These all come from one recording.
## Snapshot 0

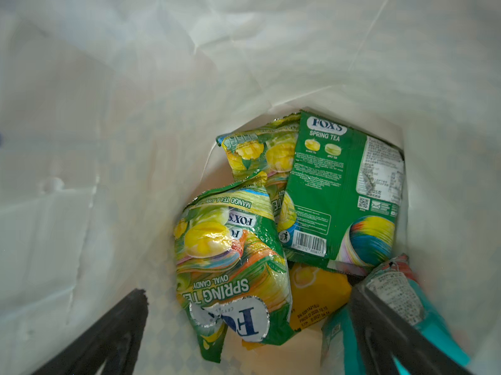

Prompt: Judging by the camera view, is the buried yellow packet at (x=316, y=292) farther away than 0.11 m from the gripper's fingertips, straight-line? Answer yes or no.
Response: yes

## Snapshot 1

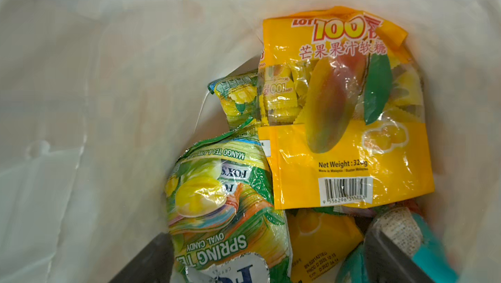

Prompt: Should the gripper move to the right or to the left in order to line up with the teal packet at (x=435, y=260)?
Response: right

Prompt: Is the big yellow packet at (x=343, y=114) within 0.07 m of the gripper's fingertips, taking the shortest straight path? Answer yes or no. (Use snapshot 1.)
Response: no

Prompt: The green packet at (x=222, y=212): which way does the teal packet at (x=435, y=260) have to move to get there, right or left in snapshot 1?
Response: left

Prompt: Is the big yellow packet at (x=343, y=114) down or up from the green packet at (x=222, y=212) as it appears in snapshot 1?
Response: up

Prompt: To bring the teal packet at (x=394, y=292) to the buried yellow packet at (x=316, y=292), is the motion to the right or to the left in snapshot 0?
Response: left

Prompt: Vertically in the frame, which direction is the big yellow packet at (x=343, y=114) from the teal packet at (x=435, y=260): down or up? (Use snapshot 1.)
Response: up

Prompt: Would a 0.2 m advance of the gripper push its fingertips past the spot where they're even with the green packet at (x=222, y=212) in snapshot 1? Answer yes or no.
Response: yes

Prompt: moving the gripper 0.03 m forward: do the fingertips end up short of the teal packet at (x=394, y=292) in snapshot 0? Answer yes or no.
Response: yes

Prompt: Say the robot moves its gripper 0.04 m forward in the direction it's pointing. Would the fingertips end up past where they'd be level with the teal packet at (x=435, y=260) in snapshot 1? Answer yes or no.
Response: yes

